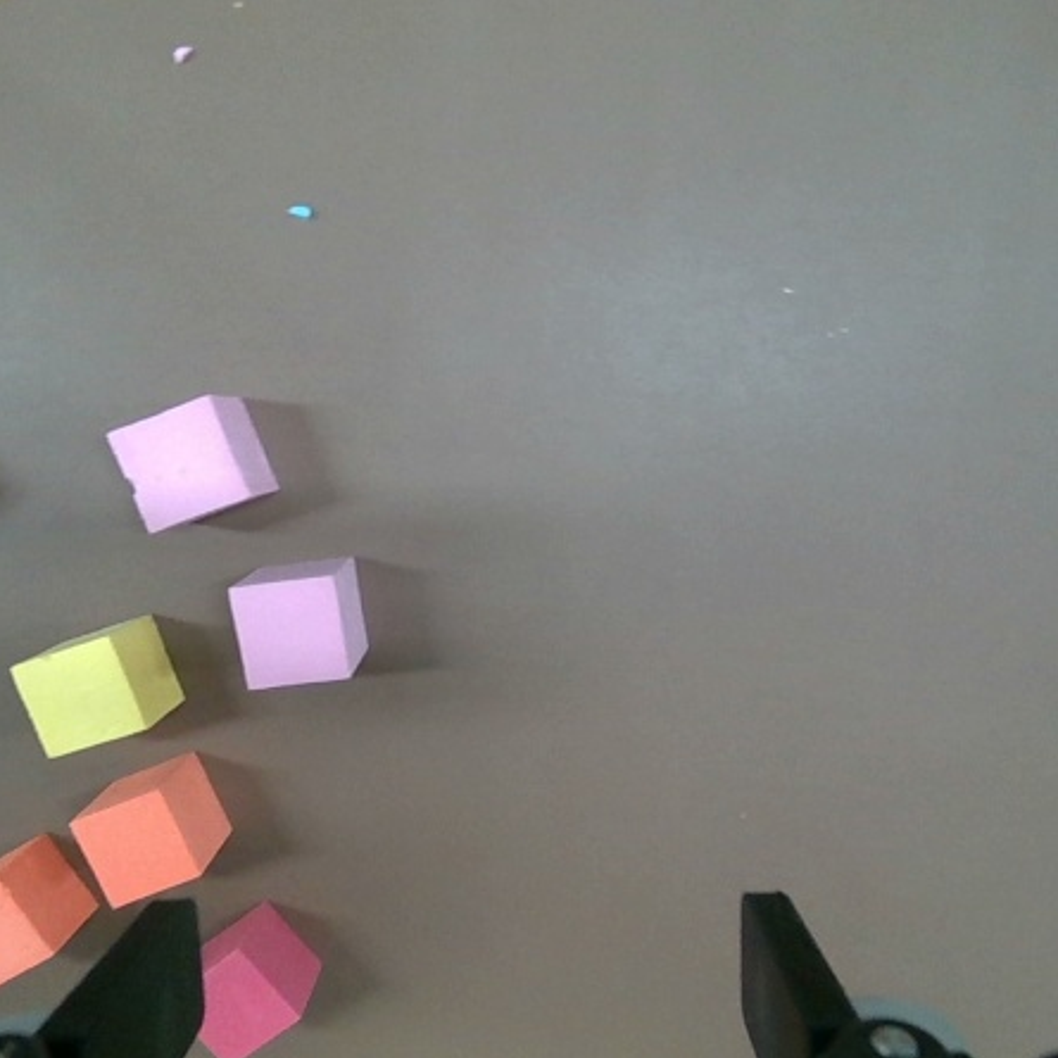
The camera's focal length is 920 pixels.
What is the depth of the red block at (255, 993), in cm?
58.8
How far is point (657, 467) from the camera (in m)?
0.555
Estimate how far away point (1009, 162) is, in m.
0.521
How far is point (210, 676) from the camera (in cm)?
58.6
